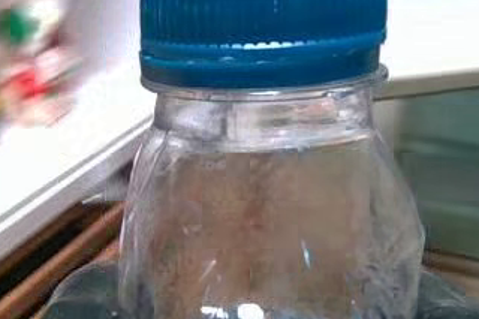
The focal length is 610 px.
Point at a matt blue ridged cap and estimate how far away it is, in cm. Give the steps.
Pixel: (262, 20)
Endpoints: (141, 27), (386, 27)
Size in pixels = 386 - 141 = 245 px
True size: about 2.8 cm
Depth = focal length * true size / size in pixels = 610 * 2.8 / 245 = 7.0 cm
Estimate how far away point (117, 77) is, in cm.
64.4
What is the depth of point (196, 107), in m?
0.07
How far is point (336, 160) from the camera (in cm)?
7.2
